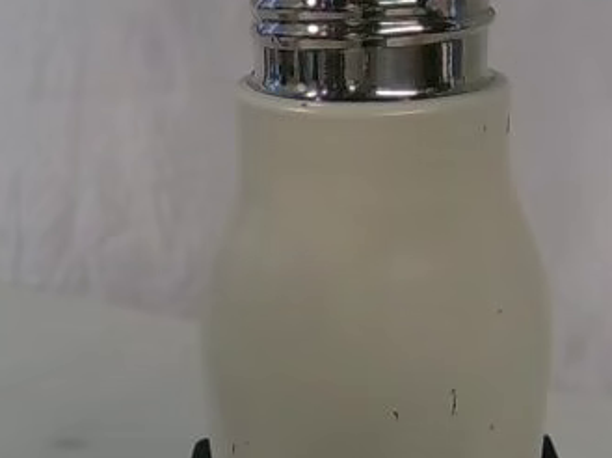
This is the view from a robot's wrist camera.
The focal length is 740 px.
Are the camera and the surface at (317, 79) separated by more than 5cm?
yes
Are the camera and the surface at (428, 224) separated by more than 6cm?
yes
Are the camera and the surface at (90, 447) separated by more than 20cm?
yes
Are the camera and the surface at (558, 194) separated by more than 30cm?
yes
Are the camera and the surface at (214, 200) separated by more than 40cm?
yes
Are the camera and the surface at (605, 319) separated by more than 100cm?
no
